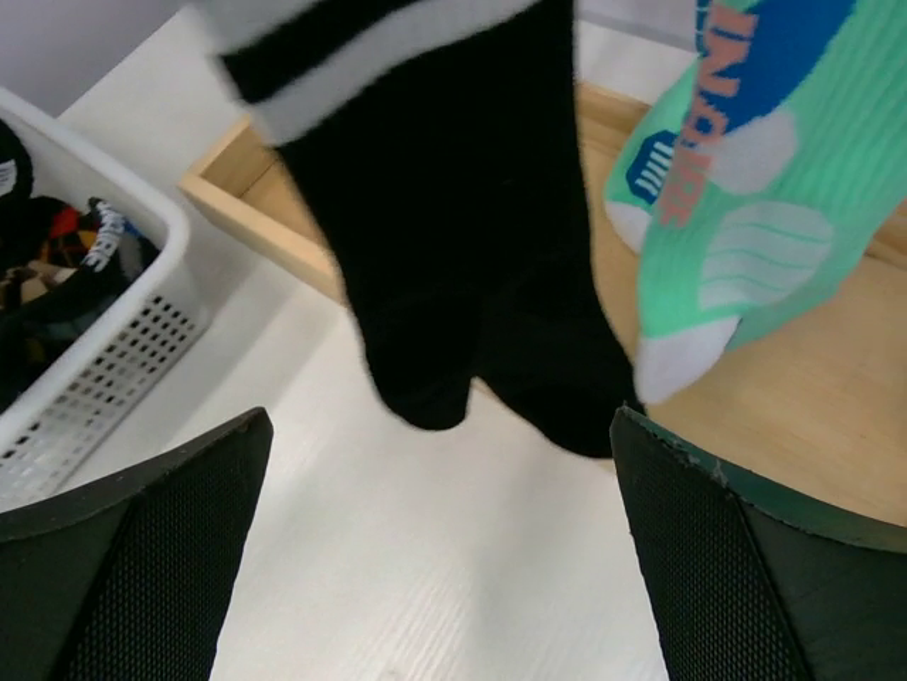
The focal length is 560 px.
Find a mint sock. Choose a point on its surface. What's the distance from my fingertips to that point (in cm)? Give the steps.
Where the fingertips would meet: pixel (439, 420), depth ≈ 14.9 cm
Mint sock: pixel (788, 169), depth ≈ 15.5 cm
Ahead = object depth - fingertip depth = 15.5 - 14.9 = 0.6 cm
Right of the fingertips ≈ 9.8 cm
Down from the fingertips ≈ -7.0 cm
Straight-line distance = √(ahead² + right² + down²) = √(0.6² + 9.8² + (-7.0)²) = 12.1 cm
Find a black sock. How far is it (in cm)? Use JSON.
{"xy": [432, 159], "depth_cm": 12.1}
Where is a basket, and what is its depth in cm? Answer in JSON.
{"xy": [82, 396], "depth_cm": 35.7}
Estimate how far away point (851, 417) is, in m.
0.330
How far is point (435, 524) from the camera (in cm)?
34.7
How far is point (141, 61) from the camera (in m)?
0.609
